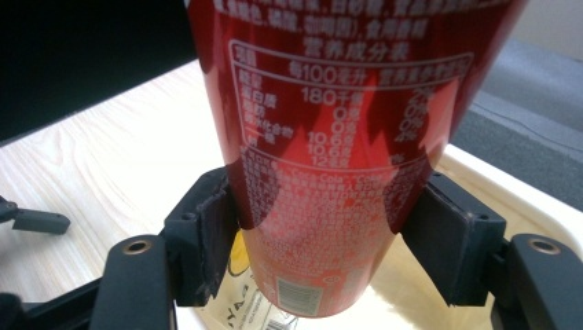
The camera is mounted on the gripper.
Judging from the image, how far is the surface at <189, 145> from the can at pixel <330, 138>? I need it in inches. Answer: It comes to 13.8 inches.
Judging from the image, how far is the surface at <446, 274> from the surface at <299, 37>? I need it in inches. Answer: It comes to 2.7 inches.
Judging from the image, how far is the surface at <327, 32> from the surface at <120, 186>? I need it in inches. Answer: It comes to 14.1 inches.
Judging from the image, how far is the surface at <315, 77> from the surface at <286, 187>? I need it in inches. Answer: It comes to 1.0 inches.
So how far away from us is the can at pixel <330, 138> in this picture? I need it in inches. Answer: The depth is 2.0 inches.
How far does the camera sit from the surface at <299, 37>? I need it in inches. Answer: About 1.6 inches from the camera.
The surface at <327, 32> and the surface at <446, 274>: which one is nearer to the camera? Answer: It's the surface at <327, 32>.
